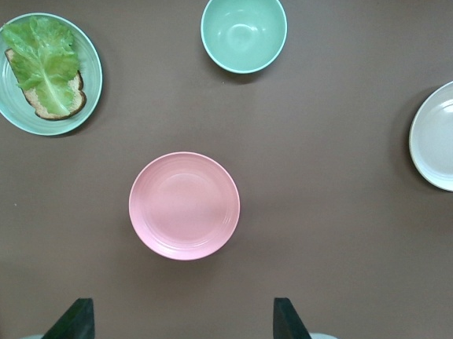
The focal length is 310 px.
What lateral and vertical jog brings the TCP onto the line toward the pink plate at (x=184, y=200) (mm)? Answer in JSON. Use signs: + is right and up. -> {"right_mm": -26, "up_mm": 8}
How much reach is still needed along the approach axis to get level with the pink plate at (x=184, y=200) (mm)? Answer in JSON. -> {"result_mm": 403}
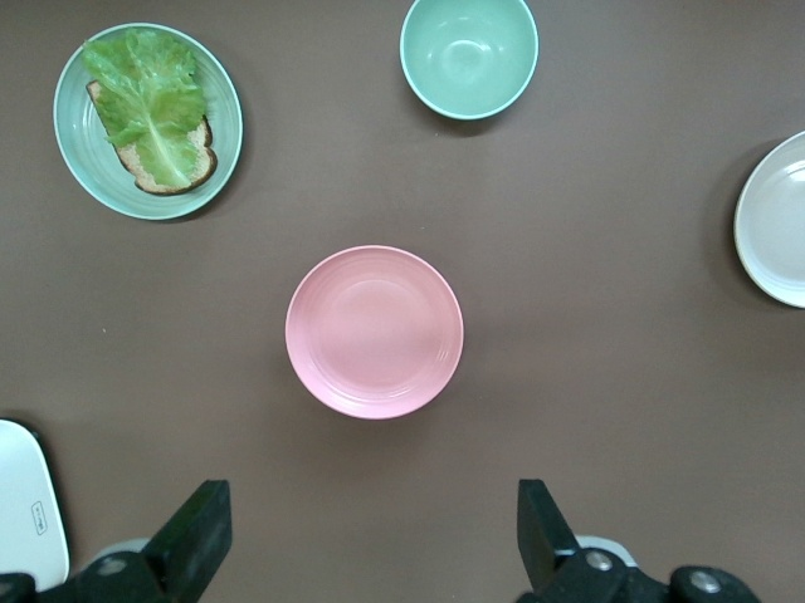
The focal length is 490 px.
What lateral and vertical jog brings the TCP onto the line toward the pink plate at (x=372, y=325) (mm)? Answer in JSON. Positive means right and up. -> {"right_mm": -29, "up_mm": 5}
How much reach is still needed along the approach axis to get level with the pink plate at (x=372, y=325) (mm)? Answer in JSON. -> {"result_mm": 402}
